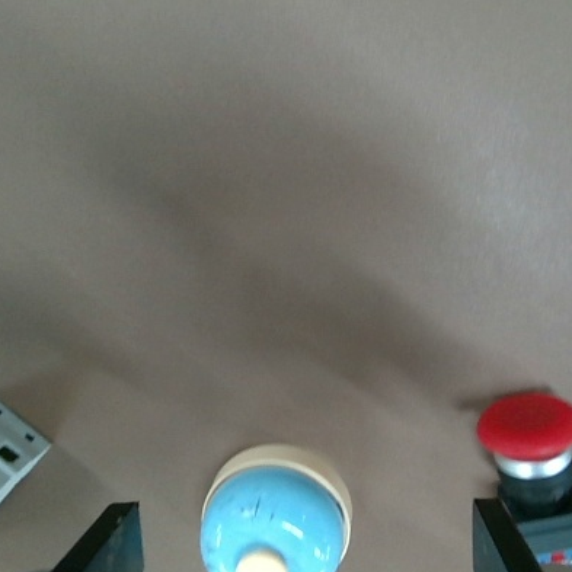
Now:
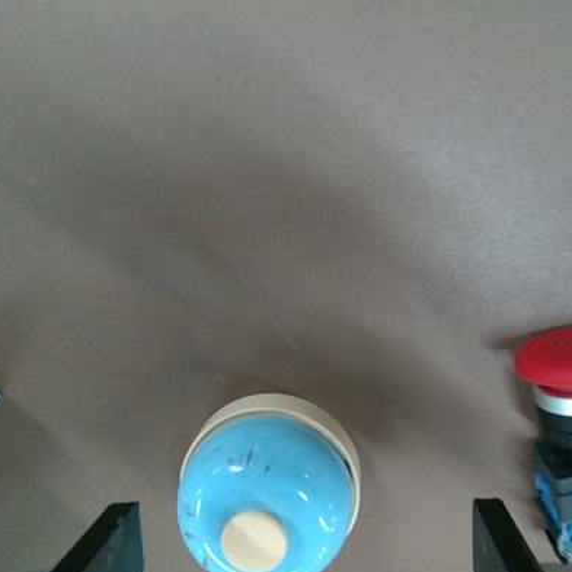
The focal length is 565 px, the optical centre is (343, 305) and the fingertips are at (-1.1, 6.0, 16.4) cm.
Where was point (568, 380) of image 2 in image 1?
[520, 447]
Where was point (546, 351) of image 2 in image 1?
[503, 419]
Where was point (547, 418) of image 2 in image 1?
[503, 476]
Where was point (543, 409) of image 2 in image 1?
[500, 469]
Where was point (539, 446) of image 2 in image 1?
[500, 491]
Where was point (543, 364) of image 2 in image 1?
[499, 433]
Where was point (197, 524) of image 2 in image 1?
[217, 558]
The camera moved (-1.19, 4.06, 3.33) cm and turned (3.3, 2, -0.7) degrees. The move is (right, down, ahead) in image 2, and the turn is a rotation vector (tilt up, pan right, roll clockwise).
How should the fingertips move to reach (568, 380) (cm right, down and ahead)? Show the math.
Match in image 1: (520, 447)
Lens distortion: small
Without the rotation = (520, 447) rotated by (-3.3, -2, 0.7) degrees = (499, 483)
Disparity in y = 483 - 380 = 103 px
Pixels from centre = 483 - 305 = 178 px
Depth = (focal length × move down - pixels from centre × move ahead) / disparity = (565 × 4.06 - 178 × 3.33) / 103 = (2293.9 - 592.74) / 103 = 1701.16 / 103 = 16.5 cm
Right of the camera = (x - centre x) × depth / focal length = (568 - 343) × 16.5 / 565 = 6.6 cm
Down from the camera = (y - centre y) × depth / focal length = (380 - 305) × 16.5 / 565 = 2.2 cm
From the fingertips = (right, down, depth) - fingertips = (6.6, 2.2, 16.5) - (-1.1, 6.0, 16.4) = (7.7, -3.8, 0.1) cm
Would closing now pinch that exact spot? no
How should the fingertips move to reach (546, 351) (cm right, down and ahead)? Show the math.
Match in image 1: (503, 419)
Lens distortion: small
Without the rotation = (503, 419) rotated by (-3.3, -2, 0.7) degrees = (482, 454)
Disparity in y = 454 - 351 = 103 px
Pixels from centre = 454 - 305 = 149 px
Depth = (focal length × move down - pixels from centre × move ahead) / disparity = (565 × 4.06 - 149 × 3.33) / 103 = (2293.9 - 496.17) / 103 = 1797.73 / 103 = 17.5 cm
Right of the camera = (x - centre x) × depth / focal length = (546 - 343) × 17.5 / 565 = 6.3 cm
Down from the camera = (y - centre y) × depth / focal length = (351 - 305) × 17.5 / 565 = 1.4 cm
From the fingertips = (right, down, depth) - fingertips = (6.3, 1.4, 17.5) - (-1.1, 6.0, 16.4) = (7.4, -4.6, 1.1) cm
Would closing now pinch that exact spot? no
